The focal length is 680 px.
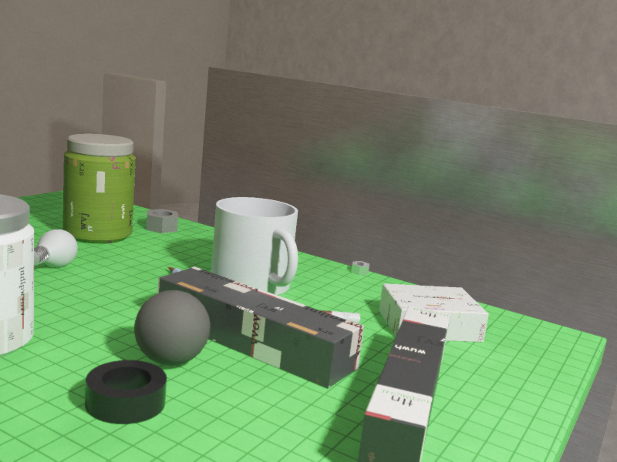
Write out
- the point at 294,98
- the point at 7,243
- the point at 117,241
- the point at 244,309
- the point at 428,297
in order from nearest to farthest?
the point at 7,243
the point at 244,309
the point at 428,297
the point at 117,241
the point at 294,98

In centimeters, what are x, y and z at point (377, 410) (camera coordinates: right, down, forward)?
(4.1, 10.6, 39.9)

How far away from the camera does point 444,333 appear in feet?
1.712

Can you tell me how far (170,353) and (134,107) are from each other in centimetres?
180.9

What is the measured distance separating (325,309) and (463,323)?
133mm

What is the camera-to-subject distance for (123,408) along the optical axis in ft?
1.410

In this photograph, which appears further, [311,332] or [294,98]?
[294,98]

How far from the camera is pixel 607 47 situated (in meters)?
2.634

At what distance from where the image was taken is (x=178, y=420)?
17.52 inches

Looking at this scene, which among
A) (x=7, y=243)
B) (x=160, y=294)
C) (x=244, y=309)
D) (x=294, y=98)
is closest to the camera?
(x=7, y=243)

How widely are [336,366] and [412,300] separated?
145 millimetres

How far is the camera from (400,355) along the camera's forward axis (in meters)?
0.475

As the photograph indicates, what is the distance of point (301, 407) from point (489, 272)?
0.632 metres

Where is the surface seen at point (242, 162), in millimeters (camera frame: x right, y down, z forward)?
(-121, -125, 1241)

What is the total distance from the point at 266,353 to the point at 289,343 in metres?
0.026

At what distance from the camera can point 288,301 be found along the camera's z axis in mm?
566

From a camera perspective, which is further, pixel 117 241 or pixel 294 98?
pixel 294 98

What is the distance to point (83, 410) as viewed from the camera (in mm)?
443

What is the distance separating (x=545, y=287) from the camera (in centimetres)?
100.0

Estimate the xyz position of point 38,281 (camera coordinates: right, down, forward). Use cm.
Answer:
(-26.0, 4.9, 65.0)

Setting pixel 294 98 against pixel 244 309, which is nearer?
pixel 244 309

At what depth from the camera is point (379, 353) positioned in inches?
22.75

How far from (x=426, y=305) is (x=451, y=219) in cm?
45.8
